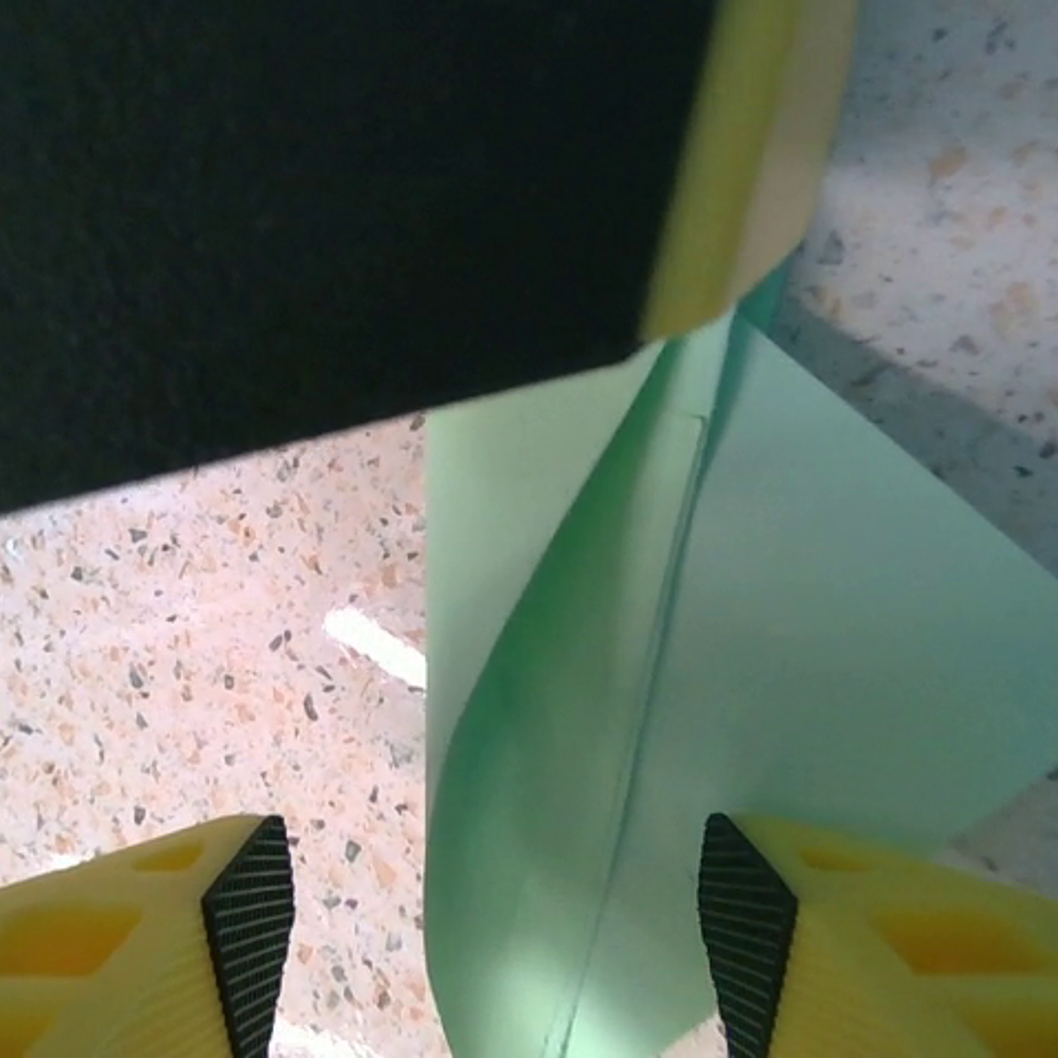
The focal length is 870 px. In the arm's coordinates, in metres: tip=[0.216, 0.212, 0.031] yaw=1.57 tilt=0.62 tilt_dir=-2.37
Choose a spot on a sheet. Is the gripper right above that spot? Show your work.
Sheet: at (834, 640)
Going straight down, the gripper lands at: (571, 796)
Error right in the image ≈ 0.032 m
Error up in the image ≈ 0.022 m
Image right, in the arm's axes = (cos(yaw), sin(yaw)) = (cos(1.57), sin(1.57)) = (0.001, 1.000)
Image up, in the arm's axes = (-sin(yaw), cos(yaw)) = (-1.000, 0.001)
Move = error right * image right + error up * image up = 0.032 * (0.001, 1.000) + 0.022 * (-1.000, 0.001) = (-0.022, 0.032) m
Target = tip + move = (0.216, 0.212) + (-0.022, 0.032) = (0.194, 0.244) m
Length of the move = sqrt((-0.022)^2 + 0.032^2) = 0.039 m
Lined up (within 0.02 m)? 0.039 >= 0.02, so no
